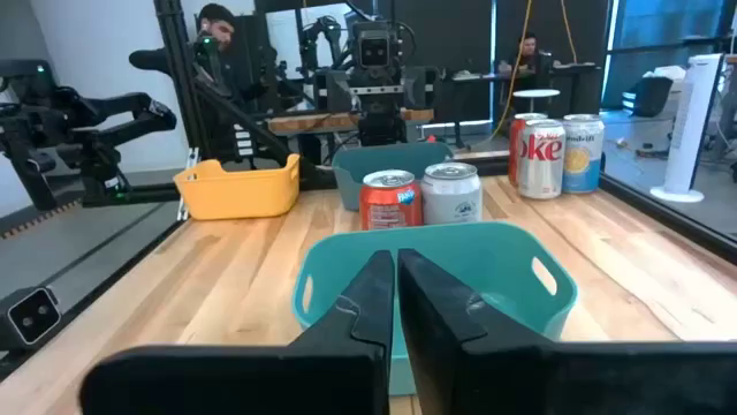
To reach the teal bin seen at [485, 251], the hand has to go right.
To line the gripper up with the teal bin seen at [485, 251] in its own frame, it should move 10.2 centimeters right and 11.1 centimeters down.
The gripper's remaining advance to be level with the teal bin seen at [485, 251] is 22.7 centimeters.
